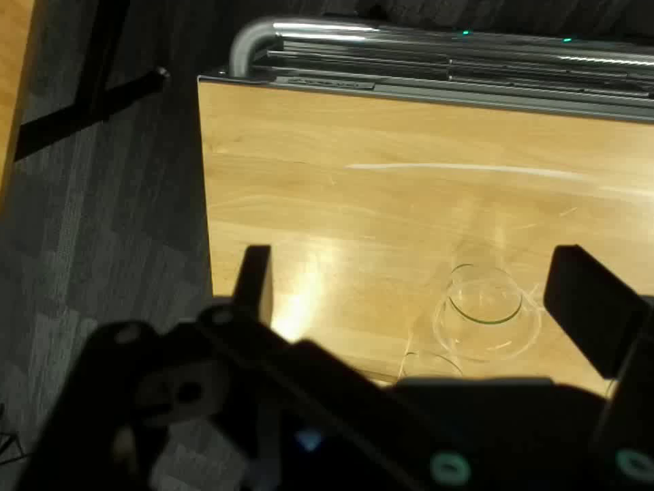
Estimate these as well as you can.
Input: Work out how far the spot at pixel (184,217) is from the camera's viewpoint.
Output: 170 centimetres
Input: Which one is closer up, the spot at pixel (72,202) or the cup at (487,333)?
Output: the cup at (487,333)
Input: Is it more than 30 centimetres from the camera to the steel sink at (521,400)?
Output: no steel sink in this image
